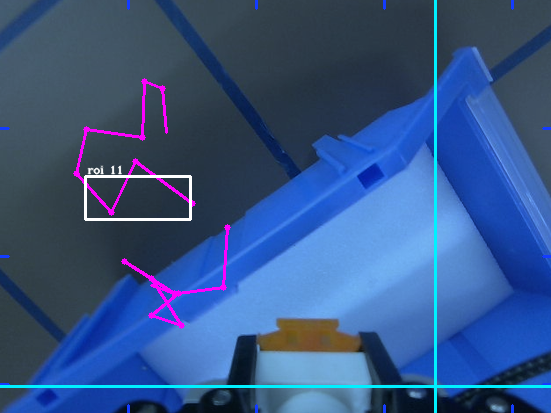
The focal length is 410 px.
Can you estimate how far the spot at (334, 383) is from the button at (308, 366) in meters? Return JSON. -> {"result_m": 0.011}
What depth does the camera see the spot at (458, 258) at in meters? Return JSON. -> {"result_m": 0.312}
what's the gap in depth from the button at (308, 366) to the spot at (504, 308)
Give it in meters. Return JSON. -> {"result_m": 0.175}
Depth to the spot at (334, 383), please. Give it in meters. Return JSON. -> {"result_m": 0.129}
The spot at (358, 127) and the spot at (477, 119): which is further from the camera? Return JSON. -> {"result": "spot at (358, 127)"}
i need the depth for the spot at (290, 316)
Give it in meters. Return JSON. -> {"result_m": 0.317}
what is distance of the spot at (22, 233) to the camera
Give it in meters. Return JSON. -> {"result_m": 0.316}
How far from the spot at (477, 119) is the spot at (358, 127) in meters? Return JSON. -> {"result_m": 0.094}
